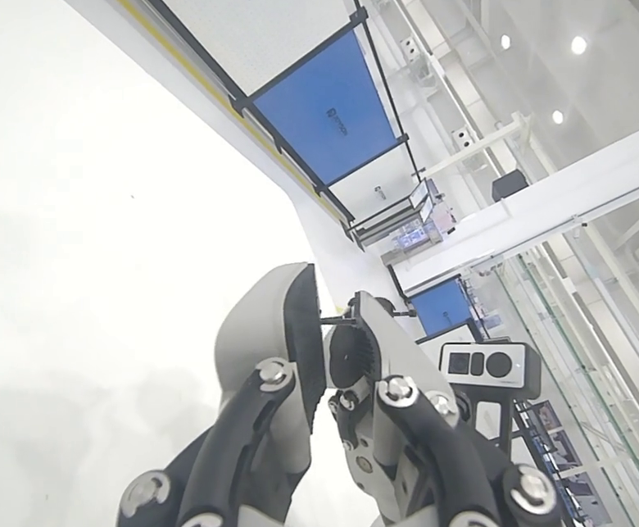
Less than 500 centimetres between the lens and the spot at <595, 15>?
Yes
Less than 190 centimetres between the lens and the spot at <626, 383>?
No
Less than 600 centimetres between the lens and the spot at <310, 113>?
Yes
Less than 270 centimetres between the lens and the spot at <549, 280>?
No
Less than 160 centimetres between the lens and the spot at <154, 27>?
No
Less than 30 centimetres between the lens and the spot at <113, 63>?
No
